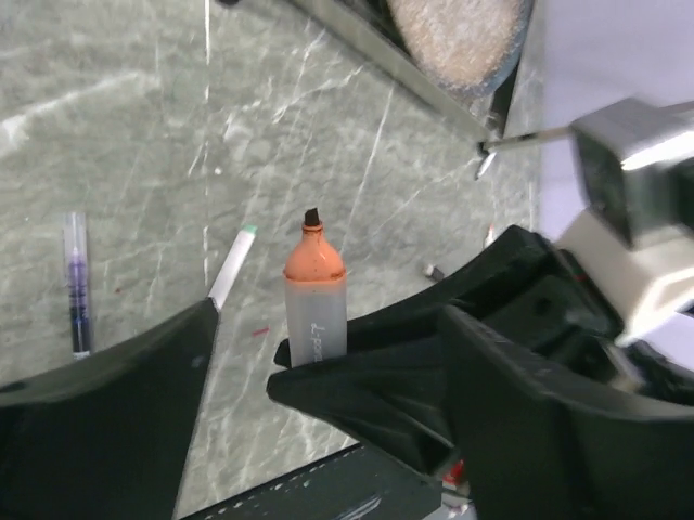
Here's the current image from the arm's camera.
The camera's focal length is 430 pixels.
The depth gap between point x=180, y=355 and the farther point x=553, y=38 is 62.7 centimetres.
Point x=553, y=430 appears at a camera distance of 6.8 centimetres.
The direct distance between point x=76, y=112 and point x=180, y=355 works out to 21.0 centimetres.
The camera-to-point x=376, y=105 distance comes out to 42.8 centimetres.
